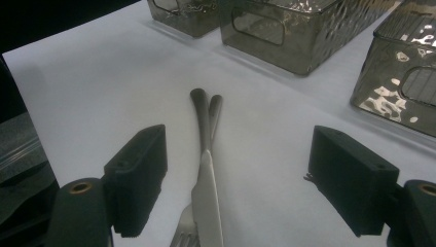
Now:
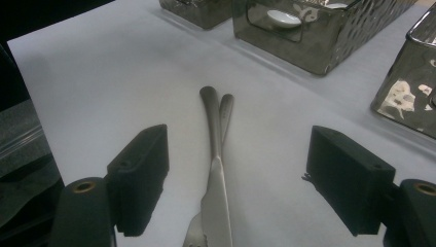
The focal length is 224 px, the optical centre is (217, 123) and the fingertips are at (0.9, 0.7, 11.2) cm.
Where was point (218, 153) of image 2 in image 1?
[207, 147]
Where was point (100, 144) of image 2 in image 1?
[94, 146]
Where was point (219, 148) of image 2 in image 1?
[208, 143]
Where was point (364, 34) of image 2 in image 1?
[342, 37]
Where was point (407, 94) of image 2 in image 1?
[380, 87]
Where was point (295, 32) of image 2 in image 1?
[277, 36]
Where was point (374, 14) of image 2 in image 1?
[349, 19]
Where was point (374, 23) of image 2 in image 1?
[350, 27]
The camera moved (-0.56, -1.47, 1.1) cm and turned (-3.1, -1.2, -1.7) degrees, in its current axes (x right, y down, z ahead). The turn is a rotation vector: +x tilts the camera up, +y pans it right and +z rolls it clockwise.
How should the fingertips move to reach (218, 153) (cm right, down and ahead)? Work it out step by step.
Same point in image 1: (207, 147)
Lens distortion: small
Corrected for the turn = (207, 147) rotated by (3.1, 1.2, 1.7) degrees = (211, 135)
Disparity in y = 135 - 153 = -18 px
Pixels from centre = 135 - 123 = 12 px
Depth = (focal length * move down - pixels from centre * move ahead) / disparity = (224 * (-1.47) - 12 * 1.1) / (-18) = (-329.28 - 13.2) / (-18) = -342.48 / (-18) = 19.0 cm
Right of the camera = (x - centre x) * depth / focal length = (218 - 217) * 19.0 / 224 = 0.1 cm
Down from the camera = (y - centre y) * depth / focal length = (153 - 123) * 19.0 / 224 = 2.5 cm
From the fingertips = (right, down, depth) - fingertips = (0.1, 2.5, 19.0) - (0.9, 0.7, 11.2) = (-0.8, 1.8, 7.8) cm
Between the fingers? no
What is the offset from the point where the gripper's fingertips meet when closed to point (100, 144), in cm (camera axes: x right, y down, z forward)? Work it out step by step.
Same point in image 1: (94, 146)
Lens distortion: small
Corrected for the turn = (94, 146) rotated by (3.1, 1.2, 1.7) degrees = (100, 130)
Disparity in y = 130 - 144 = -14 px
Pixels from centre = 130 - 123 = 7 px
Depth = (focal length * move down - pixels from centre * move ahead) / disparity = (224 * (-1.47) - 7 * 1.1) / (-14) = (-329.28 - 7.7) / (-14) = -336.98 / (-14) = 24.1 cm
Right of the camera = (x - centre x) * depth / focal length = (100 - 217) * 24.1 / 224 = -12.6 cm
Down from the camera = (y - centre y) * depth / focal length = (144 - 123) * 24.1 / 224 = 2.3 cm
From the fingertips = (right, down, depth) - fingertips = (-12.6, 2.3, 24.1) - (0.9, 0.7, 11.2) = (-13.5, 1.6, 12.9) cm
Between the fingers? no
